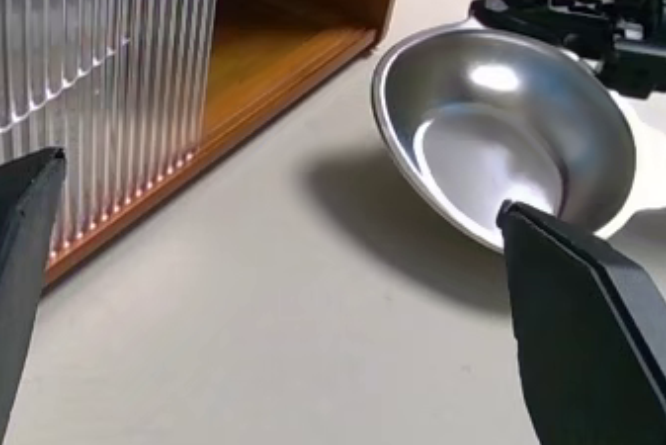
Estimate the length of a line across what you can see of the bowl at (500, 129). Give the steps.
True span ≈ 13.7 cm
Opposite edges: (400, 44), (618, 230)
Span in pixels = √((618 − 400)² + (230 − 44)²) = 287 px
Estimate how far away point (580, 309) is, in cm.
8.7
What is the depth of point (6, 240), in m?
0.08
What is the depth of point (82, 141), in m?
0.29
